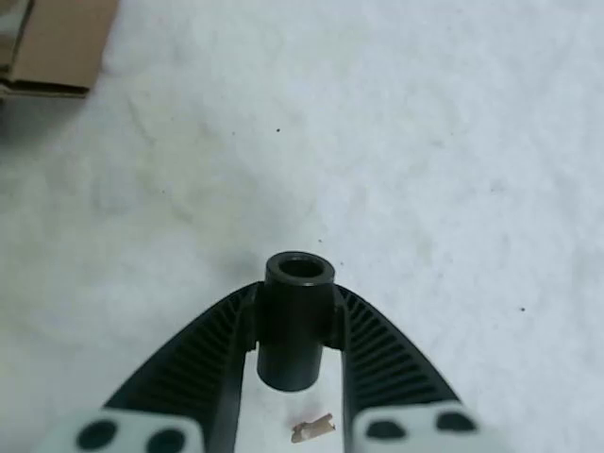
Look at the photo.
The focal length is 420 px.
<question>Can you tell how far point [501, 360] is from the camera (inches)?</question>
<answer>About 5.9 inches from the camera.</answer>
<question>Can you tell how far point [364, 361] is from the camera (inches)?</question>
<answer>About 3.7 inches from the camera.</answer>
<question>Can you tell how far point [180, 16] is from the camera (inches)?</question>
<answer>About 4.8 inches from the camera.</answer>
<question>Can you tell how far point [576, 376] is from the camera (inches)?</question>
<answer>About 6.0 inches from the camera.</answer>
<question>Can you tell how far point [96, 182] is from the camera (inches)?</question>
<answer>About 5.4 inches from the camera.</answer>
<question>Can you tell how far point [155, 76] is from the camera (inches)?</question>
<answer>About 5.0 inches from the camera.</answer>
